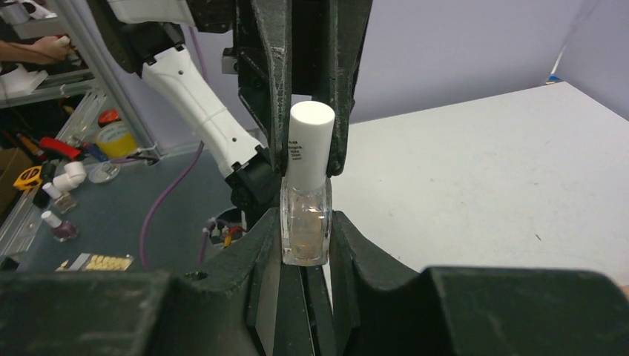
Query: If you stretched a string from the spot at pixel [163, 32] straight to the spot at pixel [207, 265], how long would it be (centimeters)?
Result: 46 centimeters.
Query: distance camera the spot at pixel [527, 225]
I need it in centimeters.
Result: 53 centimeters.
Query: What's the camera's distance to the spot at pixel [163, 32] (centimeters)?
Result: 44 centimeters.
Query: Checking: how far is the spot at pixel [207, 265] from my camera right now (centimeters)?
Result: 8 centimeters.
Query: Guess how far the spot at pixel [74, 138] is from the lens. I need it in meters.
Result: 0.87 meters.
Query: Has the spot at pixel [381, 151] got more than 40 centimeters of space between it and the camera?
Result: Yes.
